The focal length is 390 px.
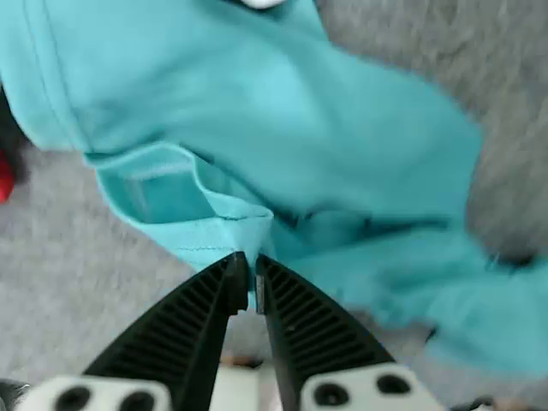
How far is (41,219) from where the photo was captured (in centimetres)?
22.1

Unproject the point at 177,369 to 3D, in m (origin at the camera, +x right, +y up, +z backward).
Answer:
(-0.018, -0.036, -0.082)

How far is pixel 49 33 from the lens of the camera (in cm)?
15.4

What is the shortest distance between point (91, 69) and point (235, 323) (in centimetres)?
17.5

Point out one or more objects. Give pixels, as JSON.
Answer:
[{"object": "teal shirt", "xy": [282, 128]}]

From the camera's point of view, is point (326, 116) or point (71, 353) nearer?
point (326, 116)

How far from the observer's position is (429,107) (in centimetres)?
18.3

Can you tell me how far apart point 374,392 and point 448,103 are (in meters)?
0.153

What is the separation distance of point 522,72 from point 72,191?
231 millimetres

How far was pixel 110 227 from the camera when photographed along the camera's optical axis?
0.224 m

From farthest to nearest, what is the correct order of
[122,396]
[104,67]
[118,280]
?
[118,280] → [104,67] → [122,396]

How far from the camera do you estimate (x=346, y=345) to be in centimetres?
8.7

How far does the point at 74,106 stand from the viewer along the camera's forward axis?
0.163 m

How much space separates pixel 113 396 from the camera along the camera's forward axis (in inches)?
2.79

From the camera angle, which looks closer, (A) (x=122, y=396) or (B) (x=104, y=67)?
(A) (x=122, y=396)

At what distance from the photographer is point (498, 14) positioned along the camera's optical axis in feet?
0.545

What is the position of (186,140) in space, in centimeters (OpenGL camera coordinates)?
(-3.6, 2.8, -18.0)

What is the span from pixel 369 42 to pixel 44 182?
17.9 centimetres
